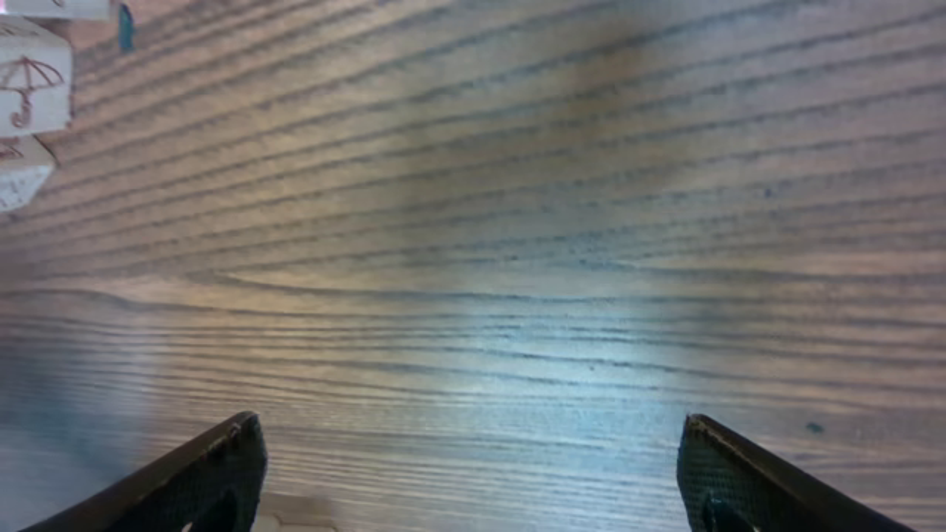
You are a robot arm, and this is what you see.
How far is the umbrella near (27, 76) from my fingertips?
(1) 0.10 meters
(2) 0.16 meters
2
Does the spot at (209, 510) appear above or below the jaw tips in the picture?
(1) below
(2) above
1
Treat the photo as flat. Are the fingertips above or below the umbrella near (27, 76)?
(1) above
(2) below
2
